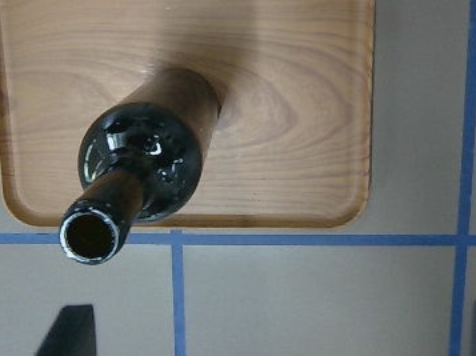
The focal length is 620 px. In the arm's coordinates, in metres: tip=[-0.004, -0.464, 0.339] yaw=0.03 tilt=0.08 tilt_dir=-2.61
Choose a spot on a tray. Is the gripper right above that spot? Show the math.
Tray: at (276, 31)
Spot straight below the gripper: (280, 101)
Gap right in the picture ≈ -0.002 m
Gap up in the picture ≈ 0.057 m
Picture right, in the arm's axes = (cos(yaw), sin(yaw)) = (cos(0.03), sin(0.03)) = (1.000, 0.030)
Picture up, in the arm's axes = (-sin(yaw), cos(yaw)) = (-0.030, 1.000)
Move = gap right * picture right + gap up * picture up = -0.002 * (1.000, 0.030) + 0.057 * (-0.030, 1.000) = (-0.004, 0.057) m
New position = tip + move = (-0.004, -0.464) + (-0.004, 0.057) = (-0.008, -0.407) m
Length of the move = sqrt((-0.004)^2 + 0.057^2) = 0.057 m
Lined up (within 0.02 m)? 0.057 >= 0.02, so no
